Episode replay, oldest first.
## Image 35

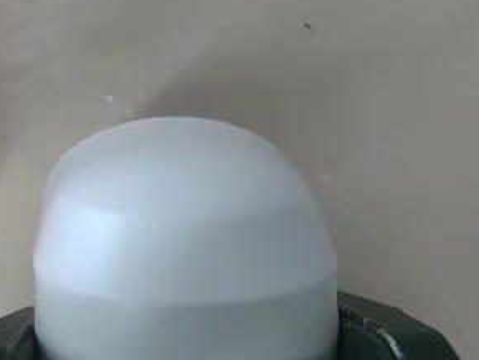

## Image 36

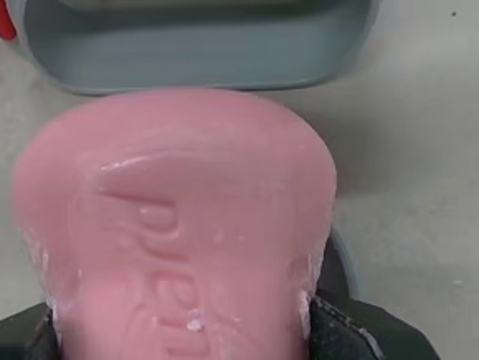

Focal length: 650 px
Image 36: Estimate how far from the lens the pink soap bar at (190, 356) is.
Approximately 7.5 centimeters.
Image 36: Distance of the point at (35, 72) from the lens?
Roughly 13.9 centimeters from the viewpoint.
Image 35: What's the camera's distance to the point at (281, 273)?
Roughly 8.1 centimeters from the viewpoint.
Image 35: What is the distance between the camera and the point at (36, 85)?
Approximately 12.2 centimeters.
